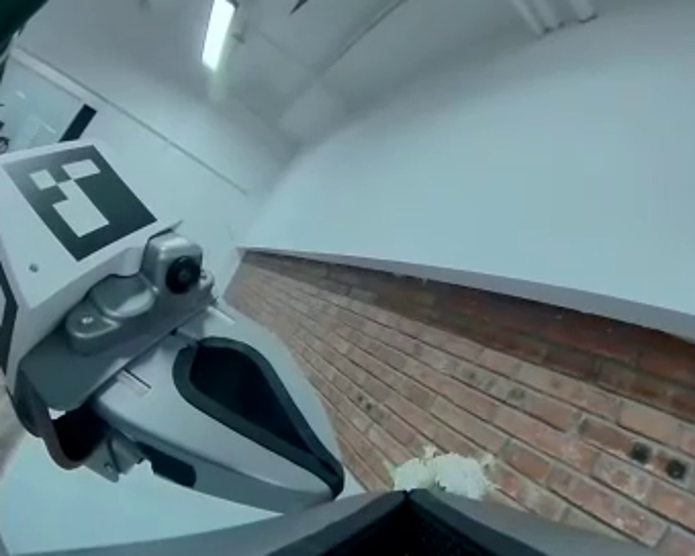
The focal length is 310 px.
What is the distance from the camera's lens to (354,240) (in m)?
1.434

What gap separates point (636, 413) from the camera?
0.381 m

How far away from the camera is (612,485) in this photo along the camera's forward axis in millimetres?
345

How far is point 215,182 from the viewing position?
4252 millimetres

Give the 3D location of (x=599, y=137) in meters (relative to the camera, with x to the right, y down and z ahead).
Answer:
(0.645, -0.418, 0.652)

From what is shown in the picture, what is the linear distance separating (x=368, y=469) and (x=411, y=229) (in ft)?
2.722

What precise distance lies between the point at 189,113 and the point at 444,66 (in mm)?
3576

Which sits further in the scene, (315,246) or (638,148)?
(315,246)

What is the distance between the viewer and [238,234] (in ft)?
14.212

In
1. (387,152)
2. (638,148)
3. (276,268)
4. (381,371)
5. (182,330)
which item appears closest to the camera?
(182,330)

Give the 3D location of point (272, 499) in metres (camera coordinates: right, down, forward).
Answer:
(-0.032, 0.082, 0.100)

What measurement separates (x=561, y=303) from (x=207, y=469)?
73.3 cm

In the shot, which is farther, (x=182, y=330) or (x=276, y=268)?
(x=276, y=268)

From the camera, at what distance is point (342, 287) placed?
1.622 meters

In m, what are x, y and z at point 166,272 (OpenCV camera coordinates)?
(-0.079, -0.004, 0.132)

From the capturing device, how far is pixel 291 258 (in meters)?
2.595

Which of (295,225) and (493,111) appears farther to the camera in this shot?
(295,225)

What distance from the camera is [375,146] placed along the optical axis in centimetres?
198.5

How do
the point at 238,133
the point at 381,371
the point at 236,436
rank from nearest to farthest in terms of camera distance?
the point at 236,436 < the point at 381,371 < the point at 238,133

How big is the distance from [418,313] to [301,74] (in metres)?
3.411

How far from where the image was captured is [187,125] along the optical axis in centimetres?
407.5

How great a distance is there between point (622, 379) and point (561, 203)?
0.442m

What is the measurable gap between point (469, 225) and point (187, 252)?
33.86 inches
